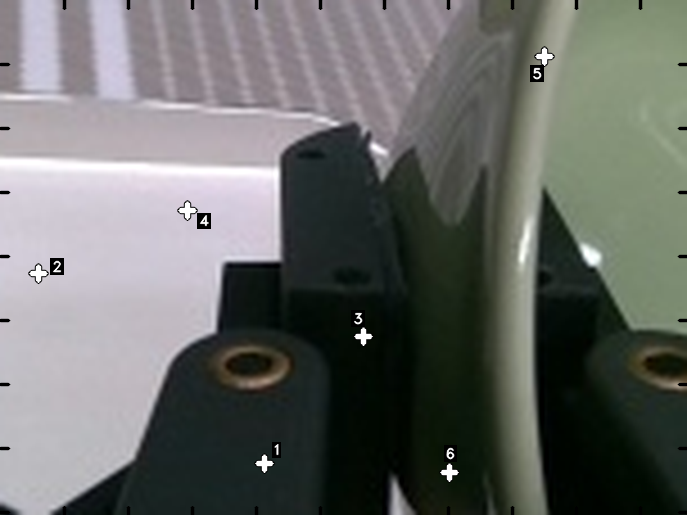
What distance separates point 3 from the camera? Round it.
8 centimetres.
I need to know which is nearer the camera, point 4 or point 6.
Point 6.
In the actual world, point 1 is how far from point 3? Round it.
2 centimetres.
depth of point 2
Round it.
25 centimetres.
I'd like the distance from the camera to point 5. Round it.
7 centimetres.
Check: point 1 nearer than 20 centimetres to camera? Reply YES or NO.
YES.
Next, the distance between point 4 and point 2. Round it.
5 centimetres.
